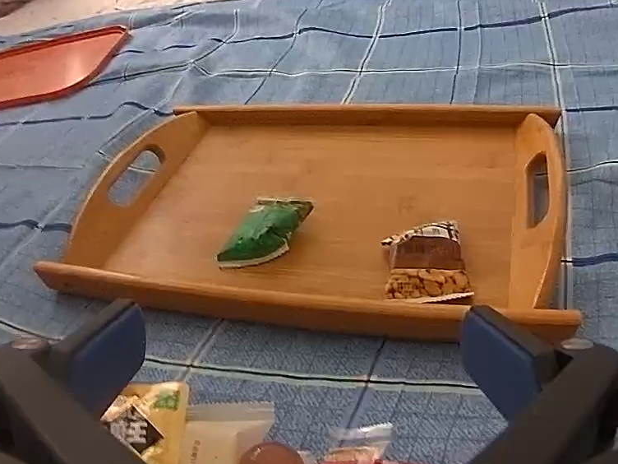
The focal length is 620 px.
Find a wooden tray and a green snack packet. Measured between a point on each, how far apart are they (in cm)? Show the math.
Wooden tray: at (357, 163), depth ≈ 51.0 cm
Green snack packet: at (265, 231), depth ≈ 41.8 cm
Difference in the image plane ≈ 8.4 cm
Depth difference = 51.0 - 41.8 = 9.2 cm
Straight-line distance = √(difference in the image plane² + depth difference²) = √(8.4² + 9.2²) = 12.5 cm
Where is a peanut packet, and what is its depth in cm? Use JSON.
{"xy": [428, 262], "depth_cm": 37.7}
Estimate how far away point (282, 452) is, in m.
0.264
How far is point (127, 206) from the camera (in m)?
0.491
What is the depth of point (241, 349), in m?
0.363
